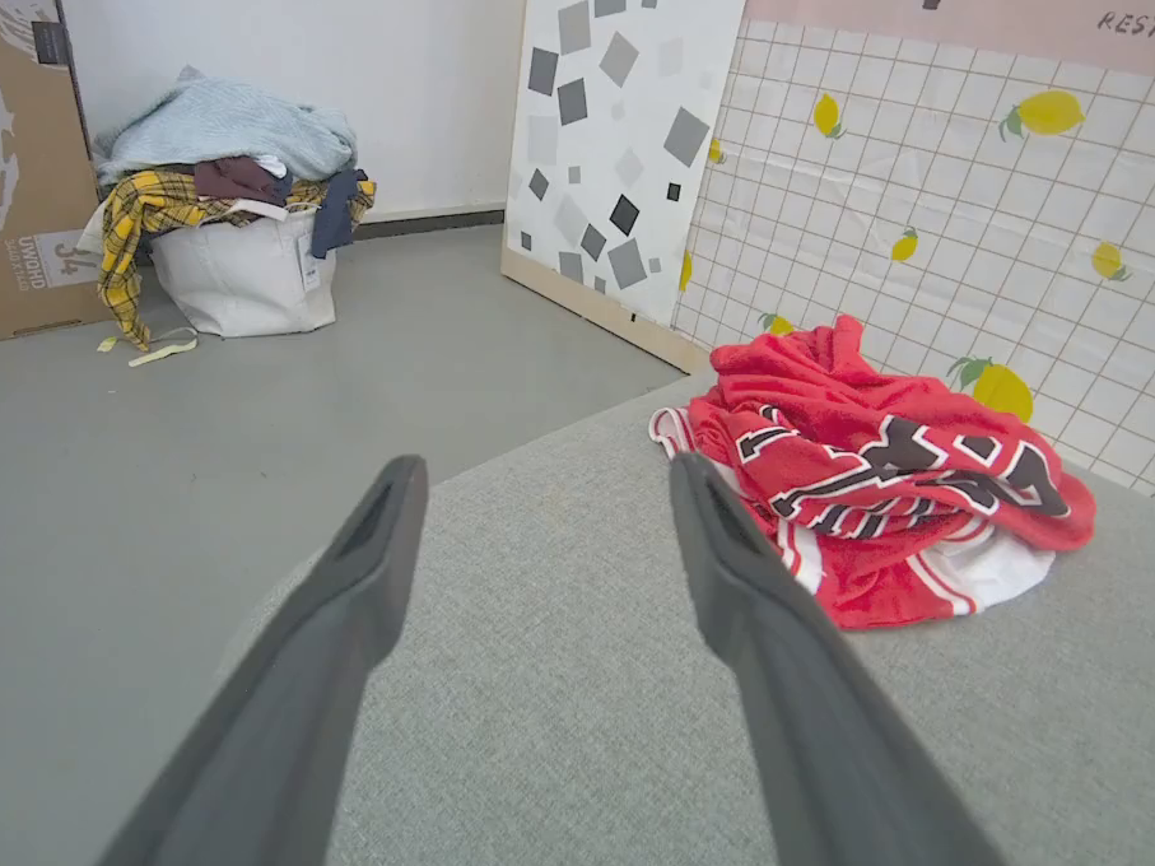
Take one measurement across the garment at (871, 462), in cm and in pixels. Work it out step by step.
Actual span: about 17.7 cm
Endpoints: (751, 342), (1006, 597)
Span in the image = sqrt((1006 - 751)^2 + (597 - 342)^2) = 361 px
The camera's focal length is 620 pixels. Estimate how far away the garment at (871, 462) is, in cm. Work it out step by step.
Distance = focal length * actual span / span in the image = 620 * 17.7 / 361 = 30.4 cm
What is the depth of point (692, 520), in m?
0.09
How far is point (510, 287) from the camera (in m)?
1.60
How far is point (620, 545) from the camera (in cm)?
31.3
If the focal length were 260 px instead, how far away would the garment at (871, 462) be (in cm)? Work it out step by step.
Distance = focal length * actual span / span in the image = 260 * 17.7 / 361 = 12.7 cm
